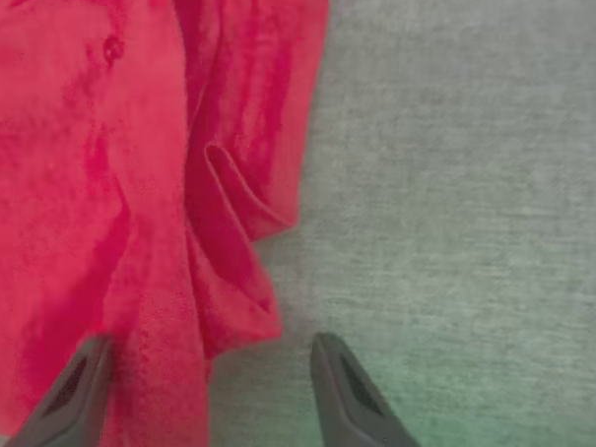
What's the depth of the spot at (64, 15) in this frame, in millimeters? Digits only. 116
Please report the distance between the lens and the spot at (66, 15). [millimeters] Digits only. 116
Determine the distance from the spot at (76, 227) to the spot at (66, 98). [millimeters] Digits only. 33
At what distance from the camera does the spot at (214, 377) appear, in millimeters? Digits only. 107
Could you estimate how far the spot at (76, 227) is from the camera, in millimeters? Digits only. 110
